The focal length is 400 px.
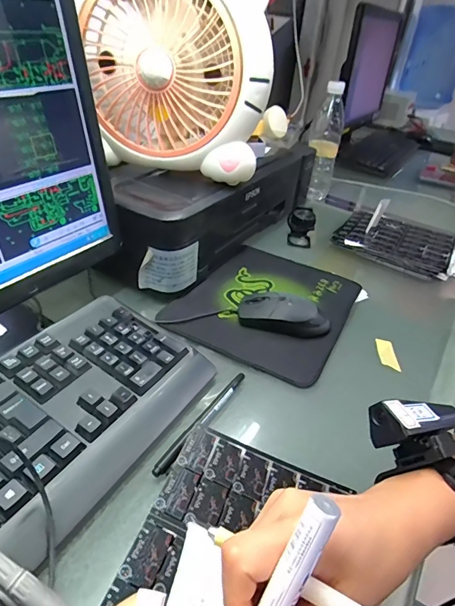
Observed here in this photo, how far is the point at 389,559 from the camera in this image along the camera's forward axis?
21.6 cm

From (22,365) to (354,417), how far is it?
326mm

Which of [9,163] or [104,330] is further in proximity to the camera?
[104,330]

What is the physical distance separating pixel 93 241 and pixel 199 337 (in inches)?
6.56

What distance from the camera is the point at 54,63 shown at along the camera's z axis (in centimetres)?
36.8

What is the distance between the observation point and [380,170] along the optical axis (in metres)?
1.13

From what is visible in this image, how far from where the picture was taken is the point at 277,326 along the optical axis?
1.599 feet

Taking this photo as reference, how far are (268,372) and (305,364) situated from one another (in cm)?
4.5

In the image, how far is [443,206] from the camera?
103.9 centimetres

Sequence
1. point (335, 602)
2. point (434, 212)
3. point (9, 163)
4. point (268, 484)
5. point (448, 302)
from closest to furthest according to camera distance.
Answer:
1. point (335, 602)
2. point (268, 484)
3. point (9, 163)
4. point (448, 302)
5. point (434, 212)

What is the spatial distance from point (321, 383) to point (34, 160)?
0.37 meters

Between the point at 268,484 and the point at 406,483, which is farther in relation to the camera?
the point at 268,484

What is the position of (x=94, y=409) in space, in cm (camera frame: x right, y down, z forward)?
(-11.5, 9.2, 34.6)

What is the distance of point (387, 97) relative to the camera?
1.71m

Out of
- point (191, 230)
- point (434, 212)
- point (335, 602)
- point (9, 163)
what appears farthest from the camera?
point (434, 212)

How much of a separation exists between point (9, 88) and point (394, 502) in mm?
433

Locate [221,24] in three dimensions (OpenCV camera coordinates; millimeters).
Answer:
(-7, -305, 438)

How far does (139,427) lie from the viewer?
1.152ft

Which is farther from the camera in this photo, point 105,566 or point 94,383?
point 94,383

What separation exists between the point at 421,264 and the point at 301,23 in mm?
1487

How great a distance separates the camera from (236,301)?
54.8cm

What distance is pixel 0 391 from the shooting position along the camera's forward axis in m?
0.34

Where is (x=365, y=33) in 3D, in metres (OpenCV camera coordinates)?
(0.416, -0.817, 1.210)
